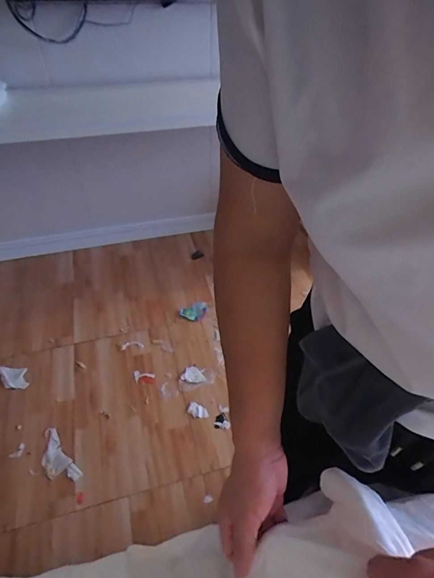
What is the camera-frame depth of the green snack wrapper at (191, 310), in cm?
158.5
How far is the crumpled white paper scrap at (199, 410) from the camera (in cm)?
125.1
